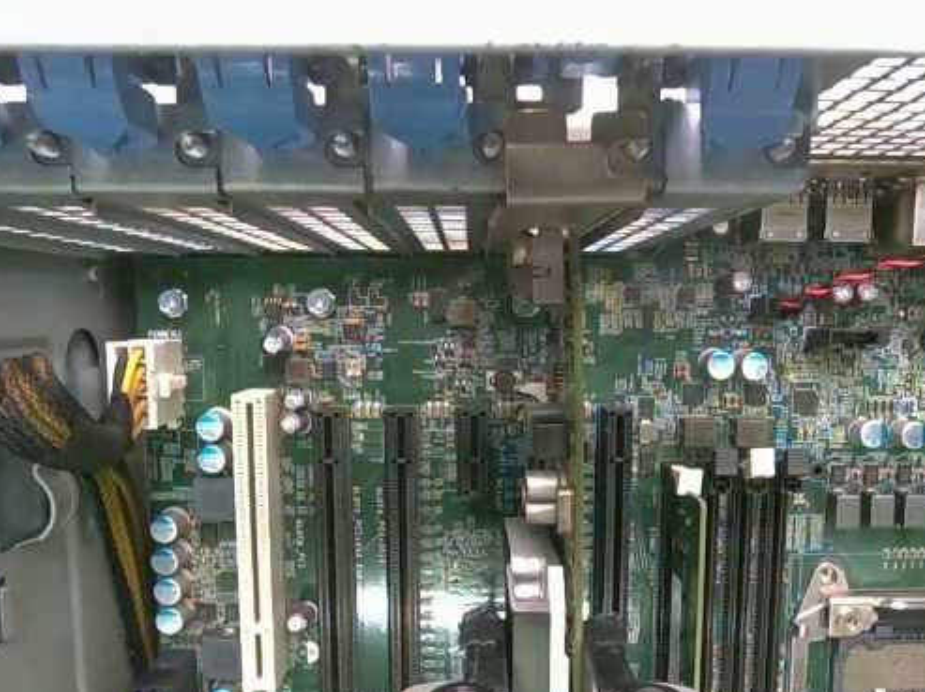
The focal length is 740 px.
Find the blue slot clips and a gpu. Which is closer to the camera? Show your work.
Blue slot clips: at (411, 115), depth ≈ 9.1 cm
Gpu: at (539, 632), depth ≈ 13.3 cm
Comparison: 9.1 < 13.3
Closer to the camera: blue slot clips
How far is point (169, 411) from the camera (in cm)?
20.0
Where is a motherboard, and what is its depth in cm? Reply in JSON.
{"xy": [805, 406], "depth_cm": 21.8}
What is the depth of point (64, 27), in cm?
6.1
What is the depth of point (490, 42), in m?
0.06
